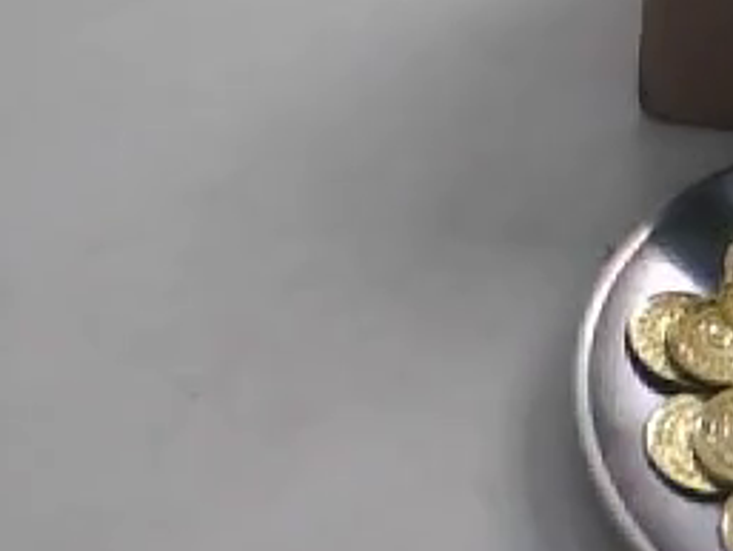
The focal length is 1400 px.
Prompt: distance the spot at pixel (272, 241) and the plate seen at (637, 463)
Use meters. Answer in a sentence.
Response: It comes to 0.144 m.

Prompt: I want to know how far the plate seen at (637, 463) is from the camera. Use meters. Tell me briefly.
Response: Depth: 0.354 m.

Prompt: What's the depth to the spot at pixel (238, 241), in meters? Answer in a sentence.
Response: Its depth is about 0.444 m.

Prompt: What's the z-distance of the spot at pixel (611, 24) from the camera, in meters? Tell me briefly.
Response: Roughly 0.506 m.

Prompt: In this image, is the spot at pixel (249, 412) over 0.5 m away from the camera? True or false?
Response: false

